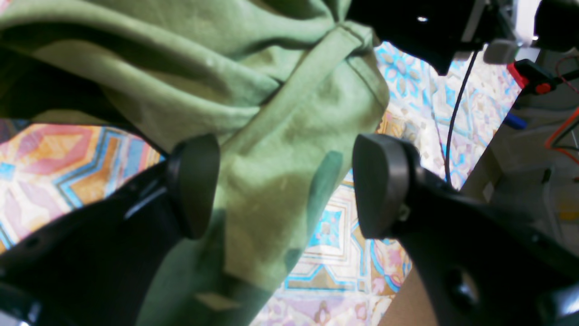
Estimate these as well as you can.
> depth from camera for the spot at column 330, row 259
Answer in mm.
190 millimeters.
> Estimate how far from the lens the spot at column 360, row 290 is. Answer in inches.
7.8 inches.
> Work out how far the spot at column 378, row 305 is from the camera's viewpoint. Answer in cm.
20.5 centimeters.
